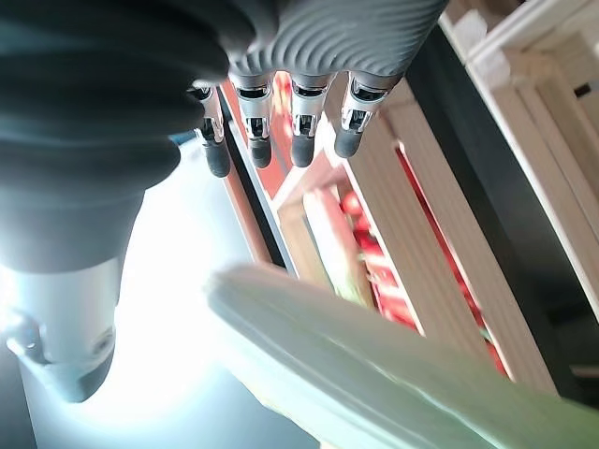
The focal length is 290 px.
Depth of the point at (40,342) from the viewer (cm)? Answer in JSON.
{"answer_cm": 5.9}

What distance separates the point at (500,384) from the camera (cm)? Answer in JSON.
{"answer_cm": 10.9}

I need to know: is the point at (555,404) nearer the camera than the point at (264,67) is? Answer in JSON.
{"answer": false}

